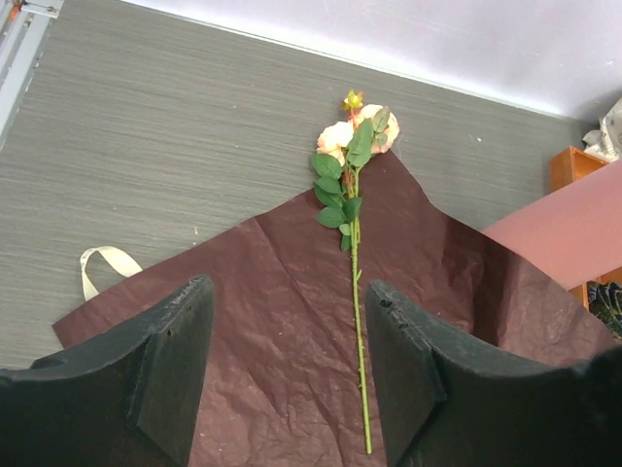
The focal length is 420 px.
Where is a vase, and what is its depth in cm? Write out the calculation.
Pixel: (610, 218)
Edges: (573, 182), (614, 268)
Span in the image = √((614 − 573)² + (268 − 182)²) = 95 px
Actual span ≈ 10.0 cm
Depth = focal length × actual span / span in the image = 420 × 10.0 / 95 = 44.2 cm
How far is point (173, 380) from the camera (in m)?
0.096
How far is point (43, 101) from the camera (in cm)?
54.4
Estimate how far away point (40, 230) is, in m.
0.476
